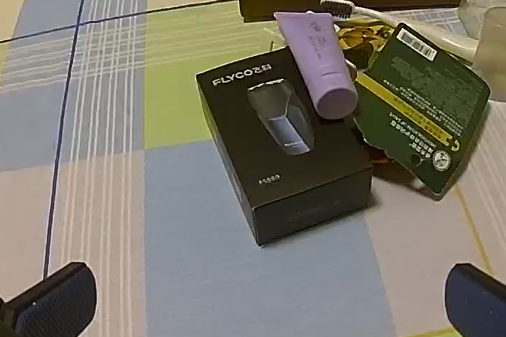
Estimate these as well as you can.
From the camera's view, which of left or right makes the statement 'the purple tube lies to the ___ of the green packet seen at 425,108' untrue?
1) right
2) left
-> 1)
Reading the picture like a line of English text, which of the purple tube or the green packet seen at 425,108 would you reach last?
1) the green packet
2) the purple tube
-> 1)
